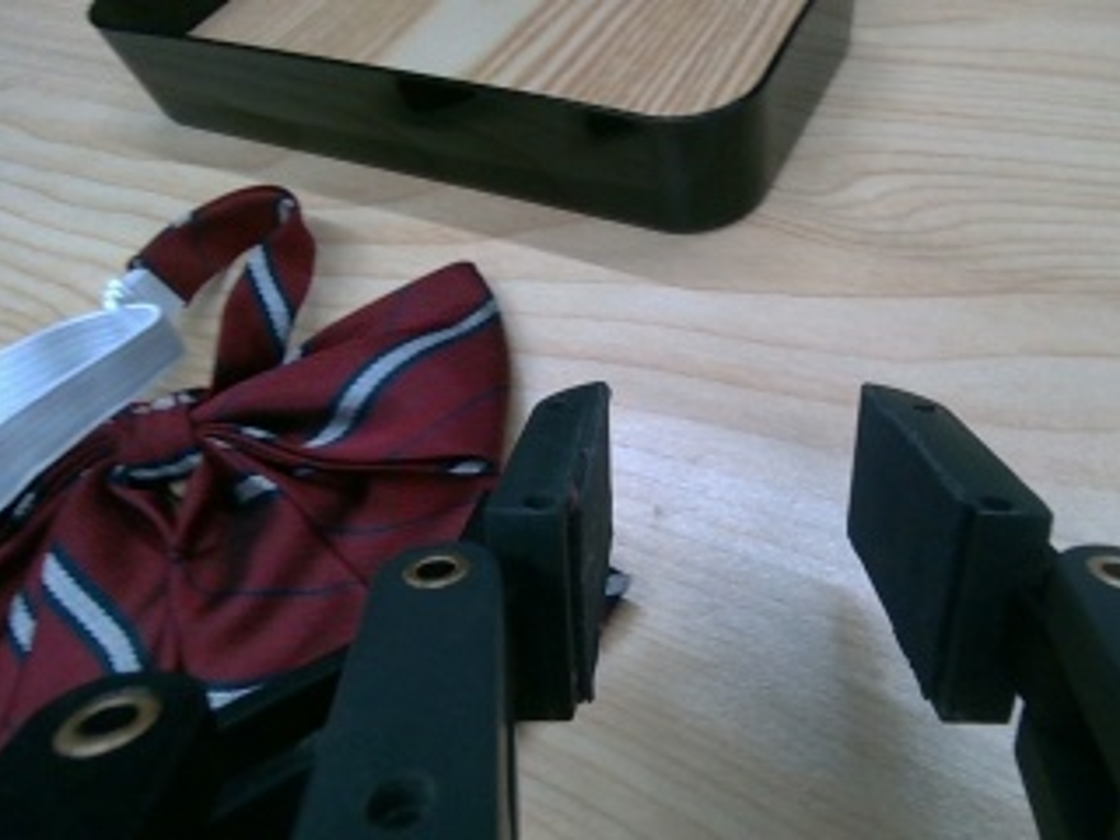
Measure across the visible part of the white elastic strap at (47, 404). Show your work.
Real size ≈ 2.1 cm
Edge pixels: (3, 351), (77, 440)
Size in pixels = sqrt((77 - 3)^2 + (440 - 351)^2) = 116 px
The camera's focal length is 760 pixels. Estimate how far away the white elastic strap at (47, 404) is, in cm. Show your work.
Depth = focal length * real size / size in pixels = 760 * 2.1 / 116 = 13.8 cm
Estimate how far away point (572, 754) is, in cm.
11.6
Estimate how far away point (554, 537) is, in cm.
7.1
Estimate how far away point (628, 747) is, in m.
0.116
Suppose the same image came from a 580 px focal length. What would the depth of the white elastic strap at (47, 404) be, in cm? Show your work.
Depth = focal length * real size / size in pixels = 580 * 2.1 / 116 = 10.5 cm
